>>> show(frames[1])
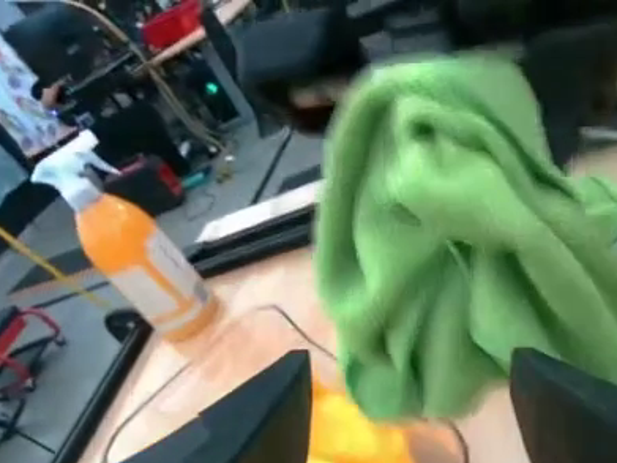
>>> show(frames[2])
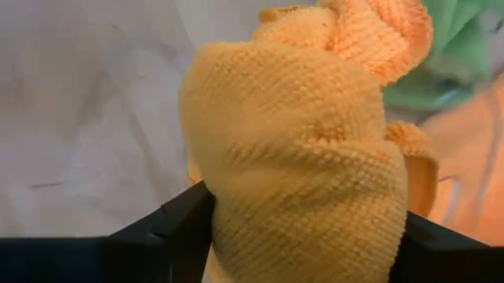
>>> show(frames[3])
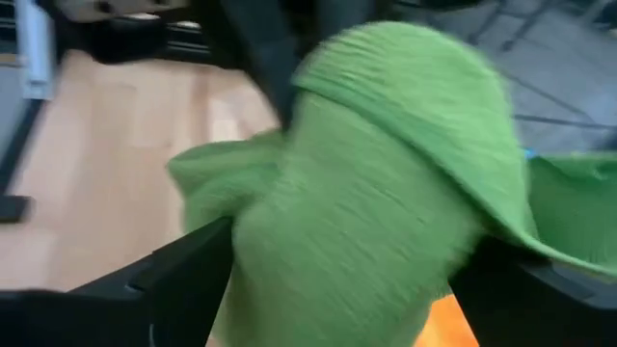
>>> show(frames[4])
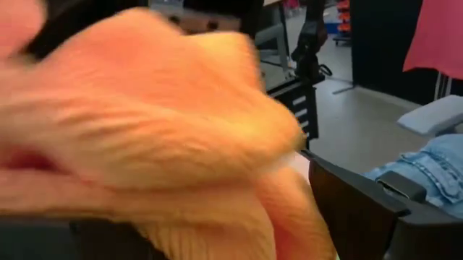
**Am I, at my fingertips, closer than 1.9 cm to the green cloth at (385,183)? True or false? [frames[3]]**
False

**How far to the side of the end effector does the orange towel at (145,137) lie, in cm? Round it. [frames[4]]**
Left by 3 cm

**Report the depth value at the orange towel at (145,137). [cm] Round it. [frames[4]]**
About 5 cm

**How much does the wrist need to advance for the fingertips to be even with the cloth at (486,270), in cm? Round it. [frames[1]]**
About 2 cm

